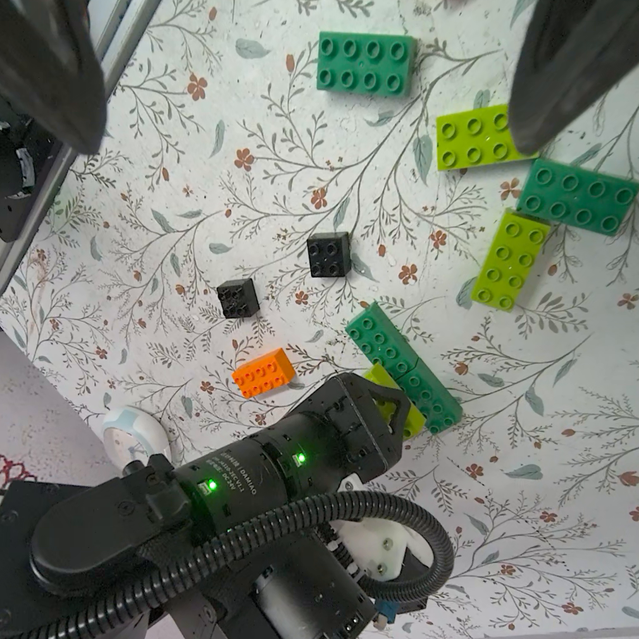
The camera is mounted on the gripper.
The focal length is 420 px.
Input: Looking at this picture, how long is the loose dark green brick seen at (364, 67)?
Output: approximately 68 mm
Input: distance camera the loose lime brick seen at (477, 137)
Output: approximately 285 mm
